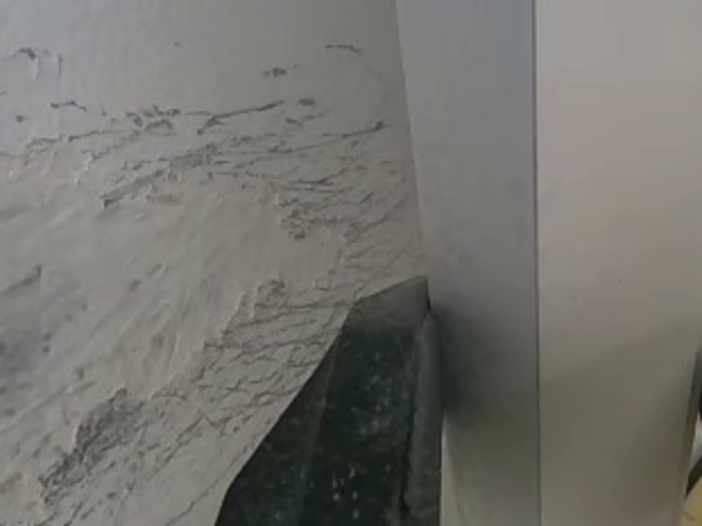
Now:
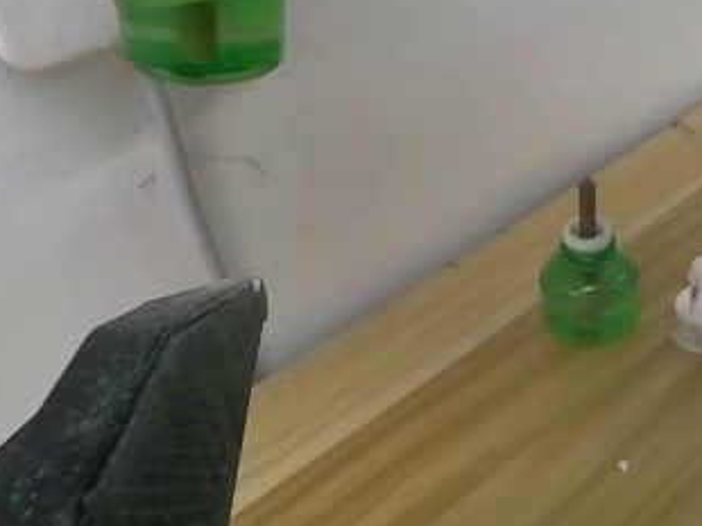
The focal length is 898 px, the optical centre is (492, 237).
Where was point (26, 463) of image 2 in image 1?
on the gripper
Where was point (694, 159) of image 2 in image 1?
out of view
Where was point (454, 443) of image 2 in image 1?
out of view
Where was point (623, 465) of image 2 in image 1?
out of view
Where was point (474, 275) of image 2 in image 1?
out of view
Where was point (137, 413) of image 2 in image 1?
on the gripper
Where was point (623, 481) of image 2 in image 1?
out of view
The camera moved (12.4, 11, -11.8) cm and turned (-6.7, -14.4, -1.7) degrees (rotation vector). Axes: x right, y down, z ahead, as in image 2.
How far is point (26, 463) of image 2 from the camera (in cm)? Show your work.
Match in image 1: it moves with the camera, so can't triangulate
Depth by eye ≈ 6.5 cm
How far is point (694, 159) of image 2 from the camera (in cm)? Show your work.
Match in image 1: out of view, so can't triangulate
Depth by eye ≈ 49.9 cm
